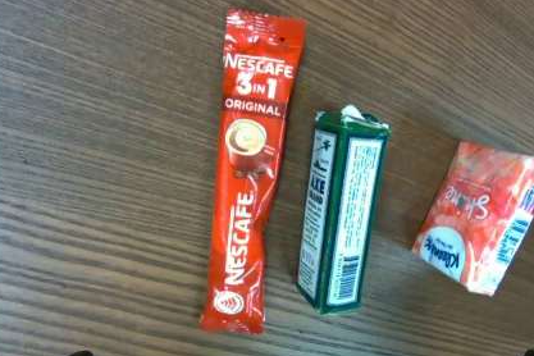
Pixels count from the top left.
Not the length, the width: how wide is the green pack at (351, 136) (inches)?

About 1.3 inches, judging by the image.

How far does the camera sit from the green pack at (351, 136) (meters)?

The camera is 0.181 meters from the green pack at (351, 136).

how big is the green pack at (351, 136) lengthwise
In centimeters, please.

About 9.9 centimeters.

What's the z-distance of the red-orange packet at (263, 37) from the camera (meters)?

0.178 meters from the camera.

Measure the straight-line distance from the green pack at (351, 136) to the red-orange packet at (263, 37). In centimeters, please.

About 5.7 centimeters apart.

